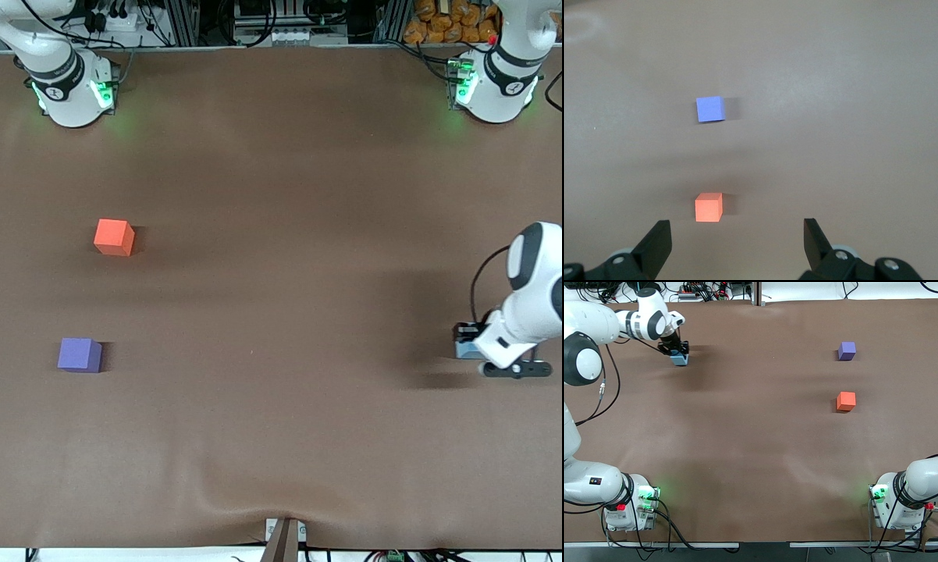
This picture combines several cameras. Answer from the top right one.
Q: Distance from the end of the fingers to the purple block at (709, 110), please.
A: Roughly 0.43 metres.
